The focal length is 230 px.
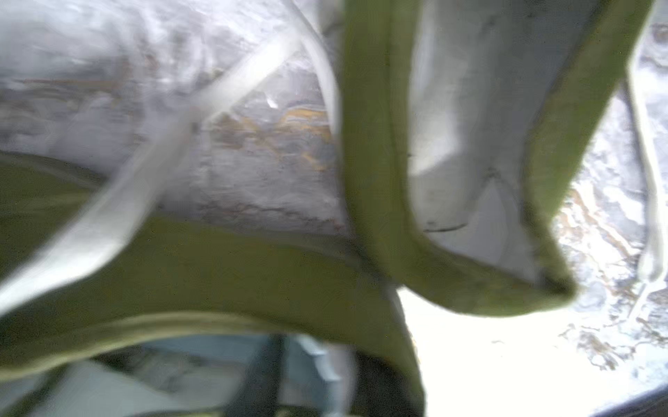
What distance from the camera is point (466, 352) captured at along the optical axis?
0.143 meters

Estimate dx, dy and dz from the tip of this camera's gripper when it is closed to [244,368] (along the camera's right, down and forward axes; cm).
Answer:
(-2.4, -0.5, -2.5)

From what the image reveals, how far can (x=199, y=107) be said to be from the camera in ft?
0.407

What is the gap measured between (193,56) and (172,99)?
2.4 centimetres

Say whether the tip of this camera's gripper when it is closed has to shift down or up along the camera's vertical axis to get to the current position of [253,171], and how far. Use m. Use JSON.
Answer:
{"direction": "up", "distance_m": 0.067}

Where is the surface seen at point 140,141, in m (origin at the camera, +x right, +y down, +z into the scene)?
(-0.101, -0.032, 0.129)

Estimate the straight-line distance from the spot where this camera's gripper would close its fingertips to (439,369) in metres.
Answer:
0.099

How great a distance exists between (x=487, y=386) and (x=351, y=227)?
0.130m

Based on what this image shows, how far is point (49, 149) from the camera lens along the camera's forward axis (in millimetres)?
133

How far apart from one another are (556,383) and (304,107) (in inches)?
8.45

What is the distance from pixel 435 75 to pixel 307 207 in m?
0.088

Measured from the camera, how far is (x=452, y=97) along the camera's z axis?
112 millimetres

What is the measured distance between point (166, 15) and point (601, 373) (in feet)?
1.007

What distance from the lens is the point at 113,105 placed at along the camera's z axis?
127 millimetres

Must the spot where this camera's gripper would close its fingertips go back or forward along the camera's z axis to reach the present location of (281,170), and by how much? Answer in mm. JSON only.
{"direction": "forward", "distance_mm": 33}

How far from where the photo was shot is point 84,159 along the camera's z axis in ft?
0.435

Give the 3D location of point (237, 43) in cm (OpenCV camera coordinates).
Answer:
(-4.3, -7.5, 11.8)

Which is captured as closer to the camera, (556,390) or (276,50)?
(276,50)

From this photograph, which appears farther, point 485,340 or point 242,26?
point 485,340

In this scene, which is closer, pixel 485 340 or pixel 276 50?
pixel 276 50

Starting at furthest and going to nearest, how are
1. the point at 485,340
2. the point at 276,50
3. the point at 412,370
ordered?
the point at 485,340 > the point at 276,50 > the point at 412,370

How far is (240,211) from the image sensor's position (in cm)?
13.4

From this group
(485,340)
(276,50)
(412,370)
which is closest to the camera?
(412,370)

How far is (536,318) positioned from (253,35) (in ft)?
0.699

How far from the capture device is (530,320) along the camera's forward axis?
0.137 metres

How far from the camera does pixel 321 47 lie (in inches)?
4.44

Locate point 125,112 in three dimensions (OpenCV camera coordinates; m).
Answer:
(-0.108, -0.047, 0.127)
